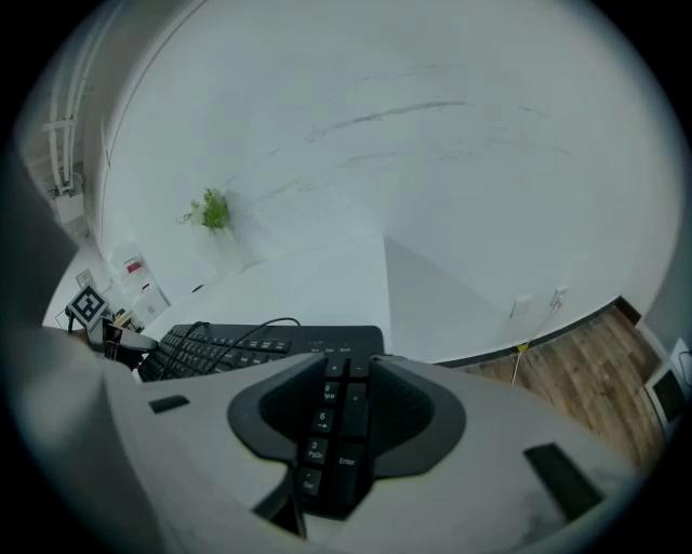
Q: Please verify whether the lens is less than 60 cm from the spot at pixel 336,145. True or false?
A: true
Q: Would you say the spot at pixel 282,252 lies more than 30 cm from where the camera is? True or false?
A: true
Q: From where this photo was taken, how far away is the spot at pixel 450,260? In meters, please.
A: The spot at pixel 450,260 lies at roughly 0.456 m from the camera.
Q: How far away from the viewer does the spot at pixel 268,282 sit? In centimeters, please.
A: In camera coordinates, the spot at pixel 268,282 has a depth of 41.3 cm.
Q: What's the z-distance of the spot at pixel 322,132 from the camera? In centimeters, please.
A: From the viewpoint of this photo, the spot at pixel 322,132 is 34.6 cm away.
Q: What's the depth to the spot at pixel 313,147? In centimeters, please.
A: In this image, the depth of the spot at pixel 313,147 is roughly 37.0 cm.
